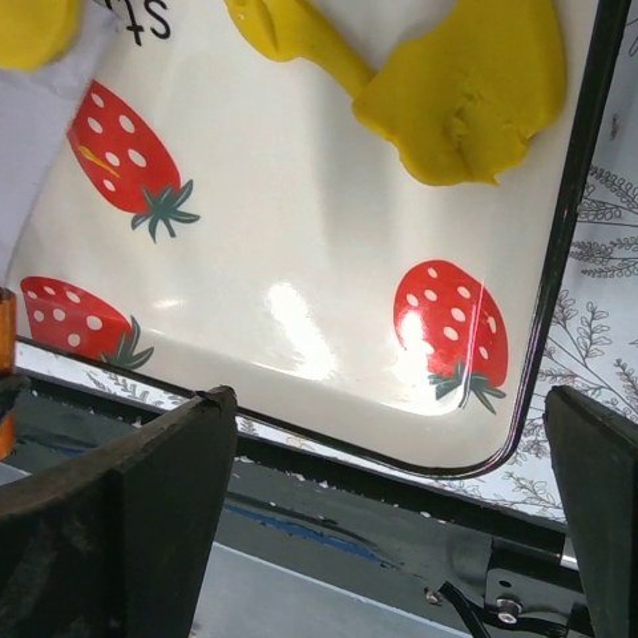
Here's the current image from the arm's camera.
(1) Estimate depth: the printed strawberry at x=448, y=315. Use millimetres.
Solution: Maybe 197 mm.
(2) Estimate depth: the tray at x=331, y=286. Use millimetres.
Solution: Maybe 208 mm.
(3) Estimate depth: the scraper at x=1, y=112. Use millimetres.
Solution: Maybe 214 mm.
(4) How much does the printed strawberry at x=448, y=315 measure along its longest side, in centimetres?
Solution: My estimate is 5.5 cm.
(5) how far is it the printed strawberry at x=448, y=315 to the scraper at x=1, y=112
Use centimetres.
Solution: Just about 18.4 cm.
